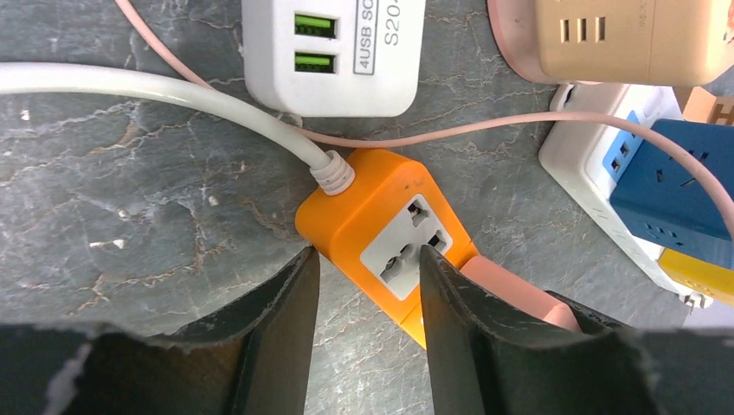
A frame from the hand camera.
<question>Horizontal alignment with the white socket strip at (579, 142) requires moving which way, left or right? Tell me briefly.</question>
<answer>Looks like right.</answer>
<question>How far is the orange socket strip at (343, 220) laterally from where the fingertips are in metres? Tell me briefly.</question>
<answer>0.008 m left, more or less.</answer>
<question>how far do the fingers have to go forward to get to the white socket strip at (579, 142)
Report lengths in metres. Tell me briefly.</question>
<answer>About 0.072 m along the axis.</answer>
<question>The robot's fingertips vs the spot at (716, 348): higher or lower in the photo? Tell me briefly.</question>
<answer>In the photo, the robot's fingertips appear higher than the spot at (716, 348).</answer>
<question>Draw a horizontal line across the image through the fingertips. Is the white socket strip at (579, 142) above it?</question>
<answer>Yes.</answer>
